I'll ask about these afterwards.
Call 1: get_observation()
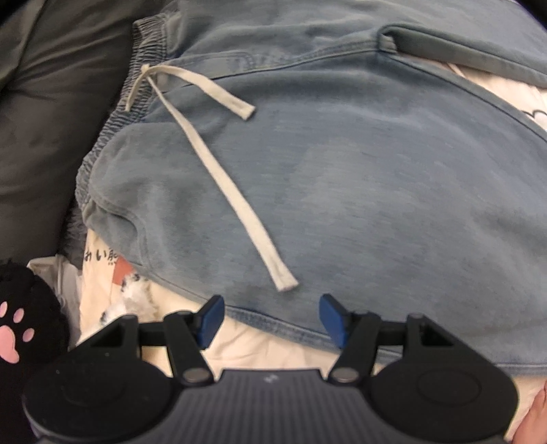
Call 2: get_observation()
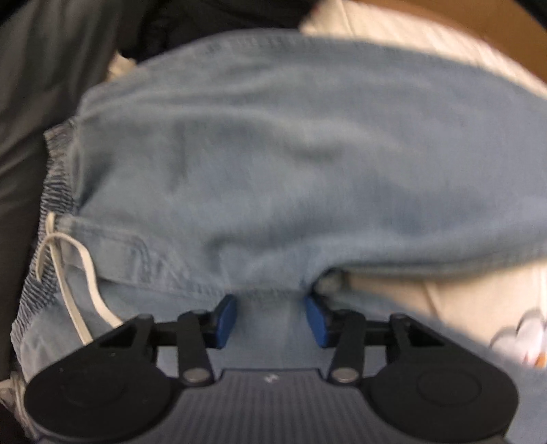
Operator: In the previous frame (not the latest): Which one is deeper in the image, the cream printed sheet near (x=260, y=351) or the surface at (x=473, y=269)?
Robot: The cream printed sheet near (x=260, y=351) sits farther back.
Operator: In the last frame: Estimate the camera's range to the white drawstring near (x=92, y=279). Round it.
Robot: About 8 in.
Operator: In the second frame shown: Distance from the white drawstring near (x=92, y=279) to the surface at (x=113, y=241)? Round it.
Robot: Best guess: 2 in.
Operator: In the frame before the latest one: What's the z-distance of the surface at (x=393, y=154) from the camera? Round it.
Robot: It's roughly 7 in from the lens.
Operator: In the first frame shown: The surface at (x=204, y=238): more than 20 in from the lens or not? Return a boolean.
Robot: False
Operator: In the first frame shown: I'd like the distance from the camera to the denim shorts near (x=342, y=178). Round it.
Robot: 7 in, roughly.
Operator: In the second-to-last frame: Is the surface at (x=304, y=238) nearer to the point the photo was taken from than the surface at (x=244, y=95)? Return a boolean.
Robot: True
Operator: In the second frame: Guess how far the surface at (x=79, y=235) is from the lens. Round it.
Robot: Approximately 8 in.
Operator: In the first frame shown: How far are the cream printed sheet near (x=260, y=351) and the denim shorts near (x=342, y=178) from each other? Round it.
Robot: Roughly 6 in.
